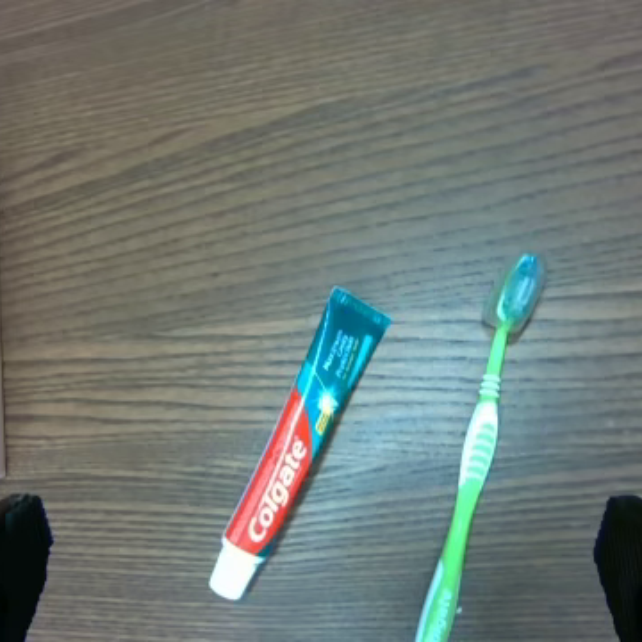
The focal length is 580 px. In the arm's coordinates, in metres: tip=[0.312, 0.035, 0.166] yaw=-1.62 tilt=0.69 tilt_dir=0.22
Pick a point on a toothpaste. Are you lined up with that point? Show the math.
Toothpaste: at (352, 327)
Going straight down, the gripper lands at: (396, 482)
Error right in the image: about -0.018 m
Error up in the image: about 0.070 m
Image right, in the arm's axes = (cos(yaw), sin(yaw)) = (cos(-1.62), sin(-1.62)) = (-0.049, -0.999)
Image up, in the arm's axes = (-sin(yaw), cos(yaw)) = (0.999, -0.049)
Move = error right * image right + error up * image up = -0.018 * (-0.049, -0.999) + 0.070 * (0.999, -0.049) = (0.071, 0.015) m
Target = tip + move = (0.312, 0.035) + (0.071, 0.015) = (0.383, 0.050) m
Length of the move = sqrt(0.071^2 + 0.015^2) = 0.073 m
Lined up (within 0.02 m)? 0.073 >= 0.02, so no
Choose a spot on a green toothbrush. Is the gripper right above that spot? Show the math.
Green toothbrush: at (516, 296)
Going straight down, the gripper lands at: (396, 482)
Error right in the image: about 0.054 m
Error up in the image: about 0.080 m
Image right, in the arm's axes = (cos(yaw), sin(yaw)) = (cos(-1.62), sin(-1.62)) = (-0.049, -0.999)
Image up, in the arm's axes = (-sin(yaw), cos(yaw)) = (0.999, -0.049)
Move = error right * image right + error up * image up = 0.054 * (-0.049, -0.999) + 0.080 * (0.999, -0.049) = (0.077, -0.058) m
Target = tip + move = (0.312, 0.035) + (0.077, -0.058) = (0.389, -0.023) m
Length of the move = sqrt(0.077^2 + (-0.058)^2) = 0.096 m
Lined up (within 0.02 m)? 0.096 >= 0.02, so no
